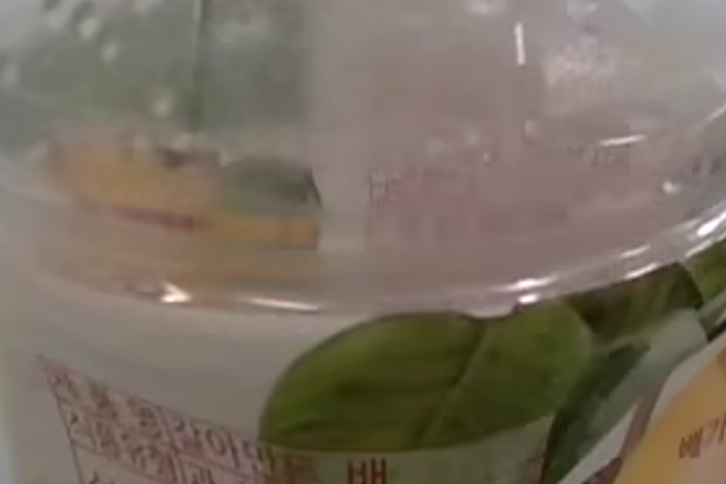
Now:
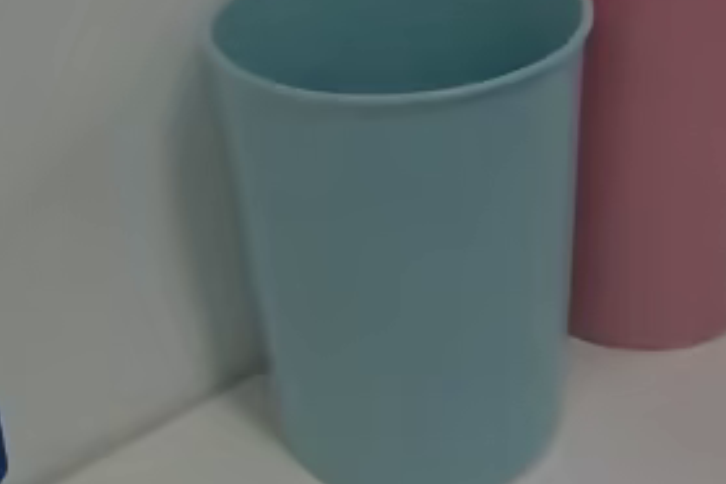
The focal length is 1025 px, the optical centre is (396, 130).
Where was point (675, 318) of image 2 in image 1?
out of view
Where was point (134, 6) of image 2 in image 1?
out of view
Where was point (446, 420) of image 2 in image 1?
out of view
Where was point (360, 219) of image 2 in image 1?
out of view
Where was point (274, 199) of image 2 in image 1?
out of view
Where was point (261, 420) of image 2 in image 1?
out of view
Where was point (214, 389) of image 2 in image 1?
out of view
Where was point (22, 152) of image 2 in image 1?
out of view
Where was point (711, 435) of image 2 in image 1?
out of view
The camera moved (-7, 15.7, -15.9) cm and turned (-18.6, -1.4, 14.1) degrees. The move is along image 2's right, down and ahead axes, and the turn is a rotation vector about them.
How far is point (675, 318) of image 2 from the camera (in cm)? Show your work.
Match in image 1: out of view, so can't triangulate
Depth ≈ 55.4 cm
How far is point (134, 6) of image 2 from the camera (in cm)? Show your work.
Match in image 1: out of view, so can't triangulate
Depth ≈ 44.9 cm
